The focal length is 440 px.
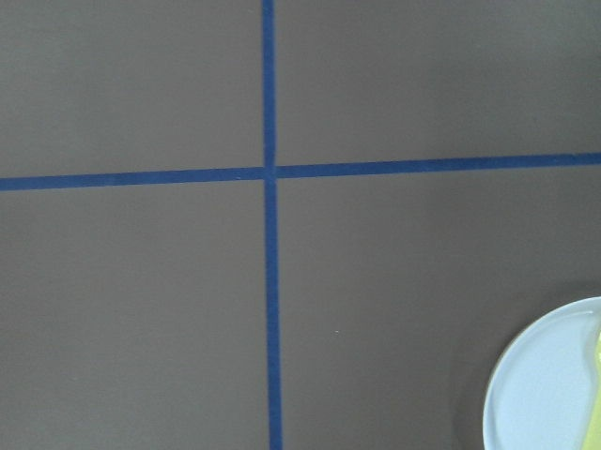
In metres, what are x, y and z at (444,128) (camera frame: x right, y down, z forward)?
(0.112, -0.077, 0.340)

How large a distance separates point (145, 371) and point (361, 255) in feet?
0.622

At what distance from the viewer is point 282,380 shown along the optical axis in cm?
33.5

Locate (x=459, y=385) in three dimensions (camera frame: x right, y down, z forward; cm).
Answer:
(12.2, 12.2, 33.4)

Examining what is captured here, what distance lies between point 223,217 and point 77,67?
16.6 cm

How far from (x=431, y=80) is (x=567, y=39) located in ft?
0.369

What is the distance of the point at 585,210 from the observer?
33.7 cm

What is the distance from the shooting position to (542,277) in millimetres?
336

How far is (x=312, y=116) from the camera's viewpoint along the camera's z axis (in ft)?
1.120

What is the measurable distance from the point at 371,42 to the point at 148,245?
0.775 feet

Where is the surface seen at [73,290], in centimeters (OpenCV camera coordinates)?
(-17.7, 4.9, 34.0)

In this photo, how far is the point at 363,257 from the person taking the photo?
0.338m

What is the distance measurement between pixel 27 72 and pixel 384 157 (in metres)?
0.291

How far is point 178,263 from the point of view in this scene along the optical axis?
33.9cm

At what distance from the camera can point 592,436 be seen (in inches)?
12.99

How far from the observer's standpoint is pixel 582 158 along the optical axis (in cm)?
33.8

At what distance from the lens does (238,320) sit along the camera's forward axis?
33.7cm

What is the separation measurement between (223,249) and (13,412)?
206 millimetres
